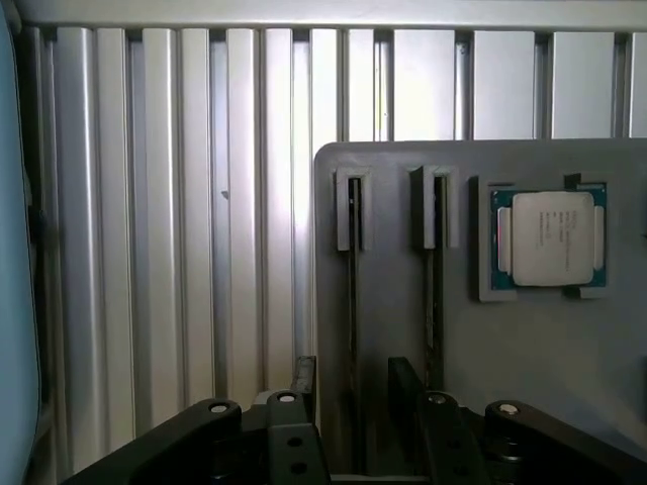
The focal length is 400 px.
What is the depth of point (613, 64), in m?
0.198
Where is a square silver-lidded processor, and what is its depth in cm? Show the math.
Position in the image: (553, 222)
Edge pixels: (552, 191), (552, 285)
Span in the image = 285 − 191 = 94 px
Physical span ≈ 4.2 cm
Depth = focal length × physical span ÷ span in the image = 400 × 4.2 ÷ 94 = 17.9 cm
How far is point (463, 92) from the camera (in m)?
0.198
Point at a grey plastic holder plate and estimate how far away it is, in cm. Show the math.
Position in the image: (558, 353)
Edge pixels: (480, 141), (483, 408)
Span in the image = √((483 − 480)² + (408 − 141)²) = 267 px
Physical span ≈ 13.0 cm
Depth = focal length × physical span ÷ span in the image = 400 × 13.0 ÷ 267 = 19.5 cm
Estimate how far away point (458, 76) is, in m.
0.198
